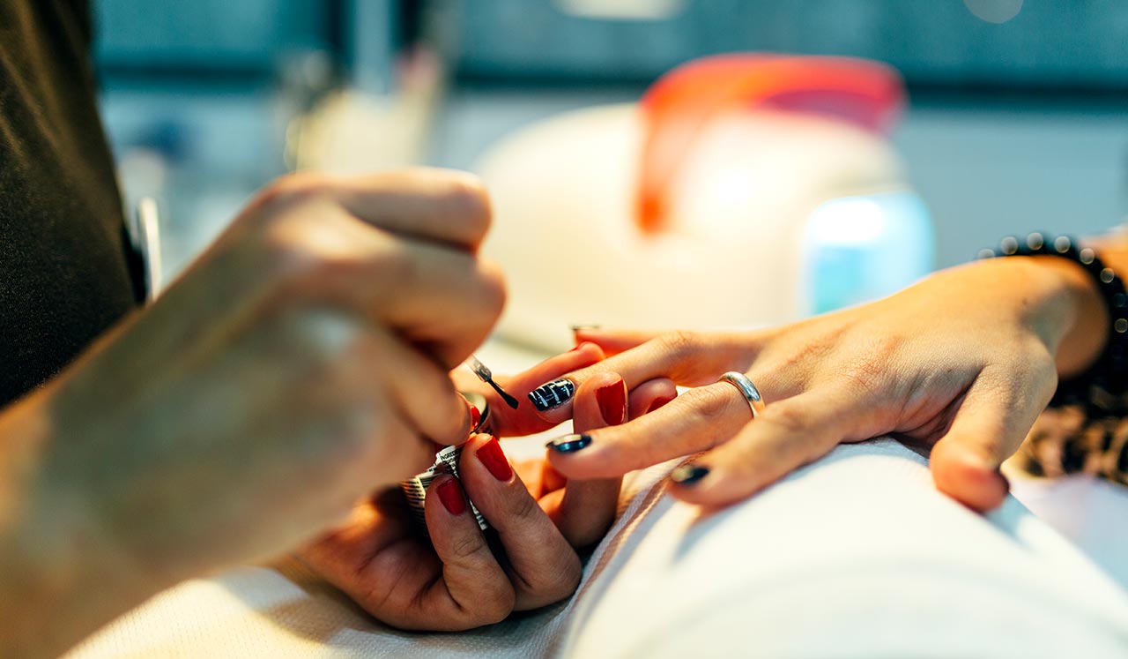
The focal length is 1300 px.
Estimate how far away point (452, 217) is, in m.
0.252
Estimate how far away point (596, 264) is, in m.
0.601
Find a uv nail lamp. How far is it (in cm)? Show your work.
Position in the image: (708, 200)
Edges: (486, 247), (898, 166)
Size in the image = √((898 - 486)² + (247 - 166)²) = 420 px
Real size ≈ 20.0 cm
Depth = focal length · real size / size in the image = 1300 · 20.0 / 420 = 61.9 cm
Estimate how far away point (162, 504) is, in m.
0.241
